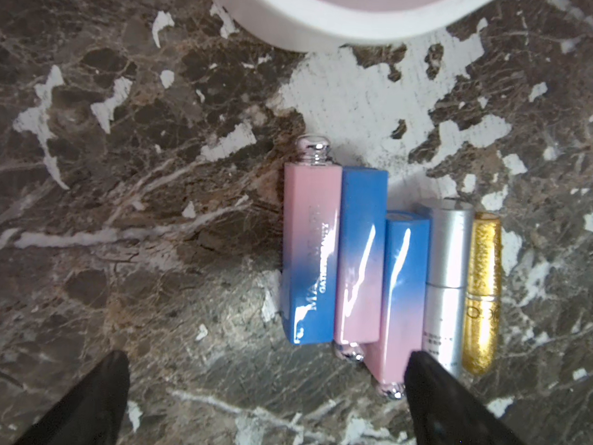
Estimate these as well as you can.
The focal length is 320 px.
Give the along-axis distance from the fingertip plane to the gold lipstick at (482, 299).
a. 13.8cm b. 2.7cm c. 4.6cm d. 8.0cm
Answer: c.
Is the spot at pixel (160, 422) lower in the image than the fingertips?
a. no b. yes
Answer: b.
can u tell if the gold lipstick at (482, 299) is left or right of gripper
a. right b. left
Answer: a.
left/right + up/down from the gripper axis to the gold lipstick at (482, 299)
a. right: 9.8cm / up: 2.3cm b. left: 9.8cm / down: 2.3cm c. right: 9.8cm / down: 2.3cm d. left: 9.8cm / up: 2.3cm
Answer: c.
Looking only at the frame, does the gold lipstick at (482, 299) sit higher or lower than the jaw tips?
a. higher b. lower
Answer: a.
